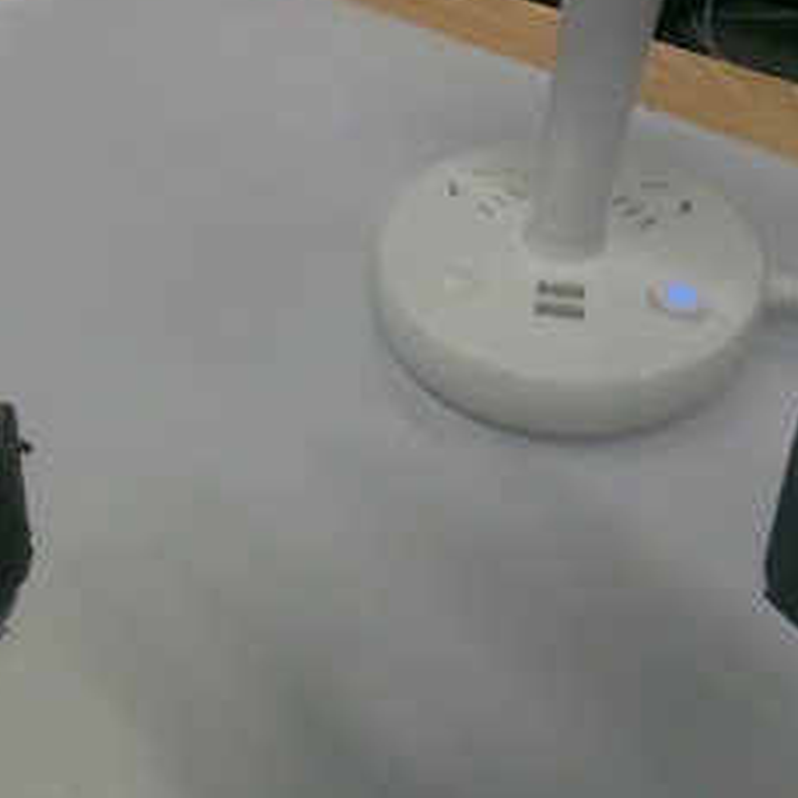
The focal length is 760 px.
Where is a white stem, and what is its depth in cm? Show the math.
Pixel: (596, 92)
Edge pixels: (550, 103), (629, 119)
Size in the image = √((629 - 550)² + (119 - 103)²) = 81 px
Physical size ≈ 2.0 cm
Distance = focal length · physical size / size in the image = 760 · 2.0 / 81 = 18.8 cm
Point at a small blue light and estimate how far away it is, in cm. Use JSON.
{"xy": [677, 295], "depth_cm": 21.3}
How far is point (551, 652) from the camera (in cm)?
18.3
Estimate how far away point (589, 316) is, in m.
0.21
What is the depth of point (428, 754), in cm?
17.1
